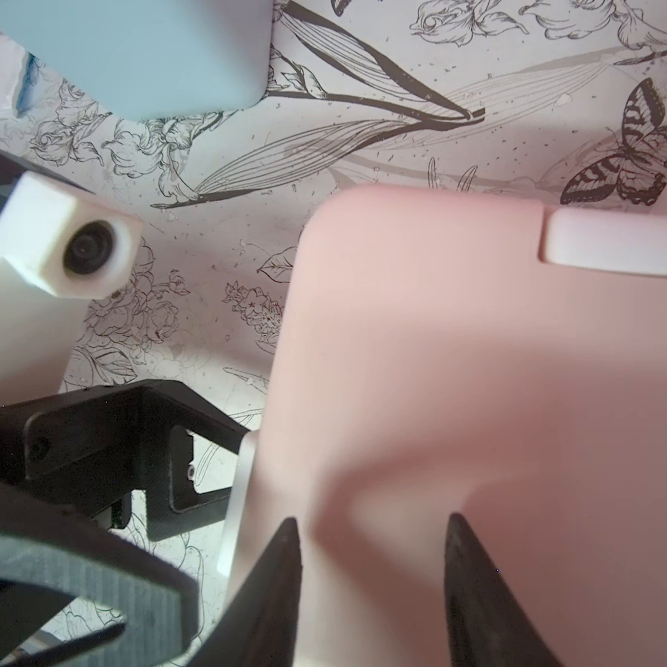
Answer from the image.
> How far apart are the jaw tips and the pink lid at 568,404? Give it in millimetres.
59 millimeters.
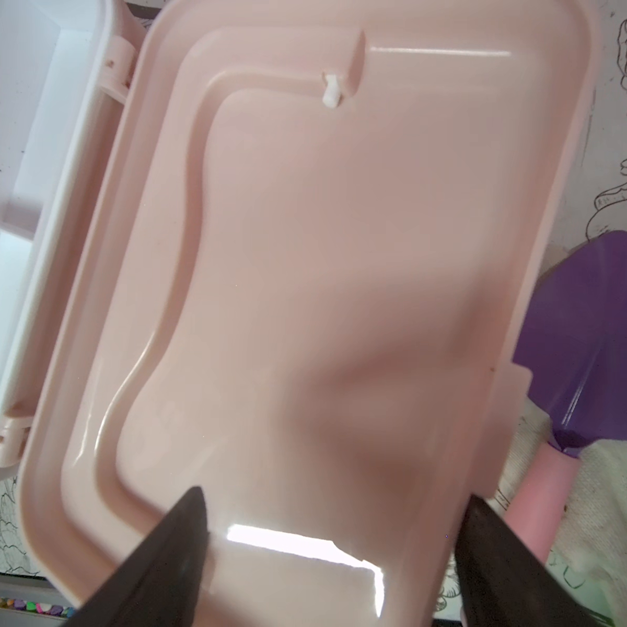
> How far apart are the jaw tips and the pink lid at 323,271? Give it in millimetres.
66 millimeters.
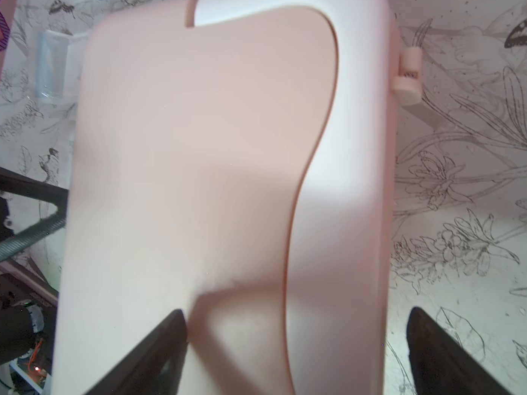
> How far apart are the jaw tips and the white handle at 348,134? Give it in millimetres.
68 millimeters.
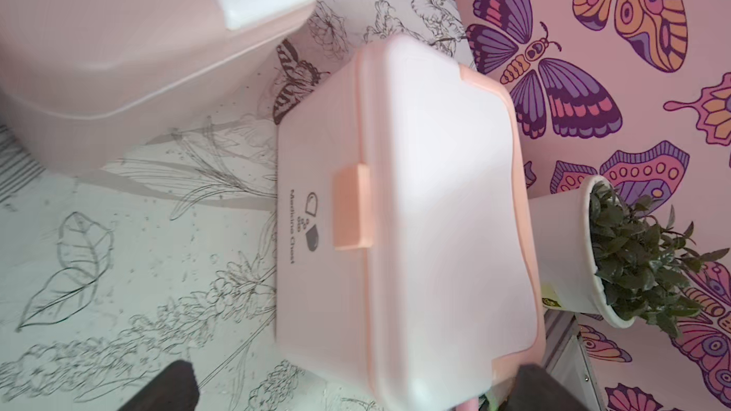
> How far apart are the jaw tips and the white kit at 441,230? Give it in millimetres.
129 millimeters.
